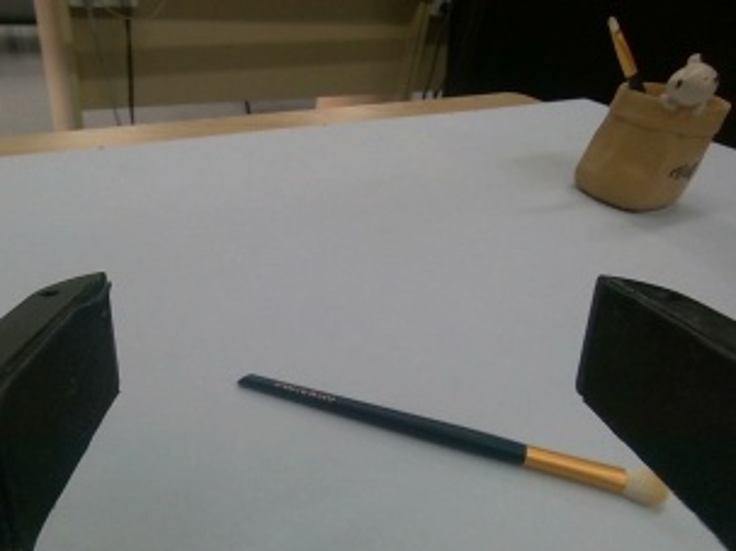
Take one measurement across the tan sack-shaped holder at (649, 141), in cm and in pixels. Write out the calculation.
Actual span: about 7.0 cm
Opposite edges: (605, 119), (695, 168)
Span in pixels = sqrt((695 - 605)^2 + (168 - 119)^2) = 102 px
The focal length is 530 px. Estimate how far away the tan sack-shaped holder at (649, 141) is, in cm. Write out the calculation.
Depth = focal length * actual span / span in pixels = 530 * 7.0 / 102 = 36.4 cm
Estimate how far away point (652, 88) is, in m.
0.399
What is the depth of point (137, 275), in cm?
26.4
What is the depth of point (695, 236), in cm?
36.5
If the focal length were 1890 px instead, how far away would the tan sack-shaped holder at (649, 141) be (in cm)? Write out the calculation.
Depth = focal length * actual span / span in pixels = 1890 * 7.0 / 102 = 129.7 cm
